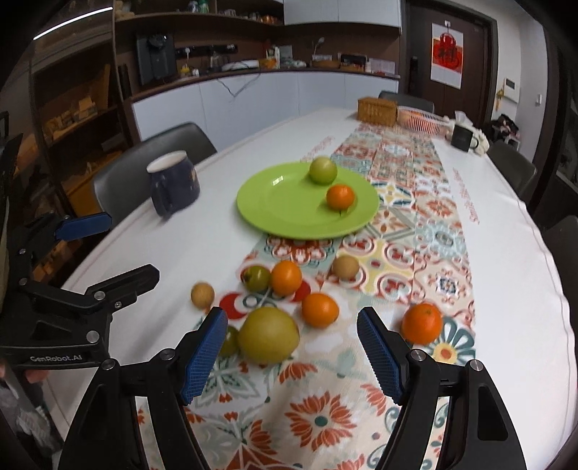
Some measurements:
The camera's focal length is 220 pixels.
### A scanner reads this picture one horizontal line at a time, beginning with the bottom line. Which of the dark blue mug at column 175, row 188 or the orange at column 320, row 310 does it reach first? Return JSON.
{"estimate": "the orange"}

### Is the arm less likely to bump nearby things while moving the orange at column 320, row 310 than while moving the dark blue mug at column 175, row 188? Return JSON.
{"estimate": "yes"}

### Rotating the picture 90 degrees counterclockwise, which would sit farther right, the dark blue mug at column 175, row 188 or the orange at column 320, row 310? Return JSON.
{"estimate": "the orange"}

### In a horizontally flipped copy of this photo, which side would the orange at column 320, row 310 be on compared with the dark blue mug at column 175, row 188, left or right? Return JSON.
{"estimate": "left"}

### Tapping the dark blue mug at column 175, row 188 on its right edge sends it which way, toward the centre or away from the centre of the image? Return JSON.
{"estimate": "away from the centre"}

